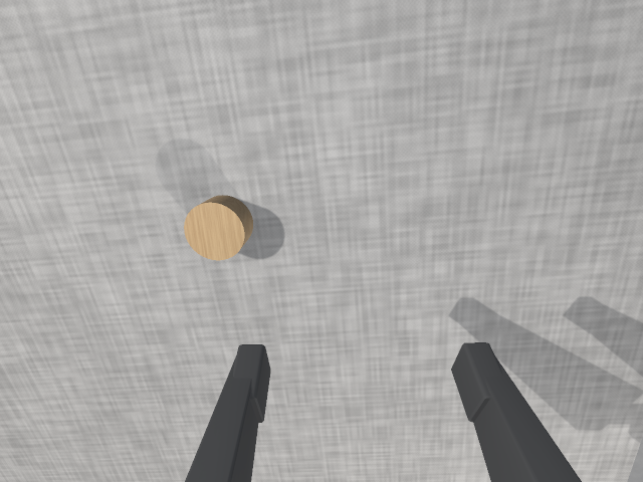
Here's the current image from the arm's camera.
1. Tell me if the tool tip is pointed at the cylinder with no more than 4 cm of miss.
no
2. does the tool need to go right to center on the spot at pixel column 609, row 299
yes
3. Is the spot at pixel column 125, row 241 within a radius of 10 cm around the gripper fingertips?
no
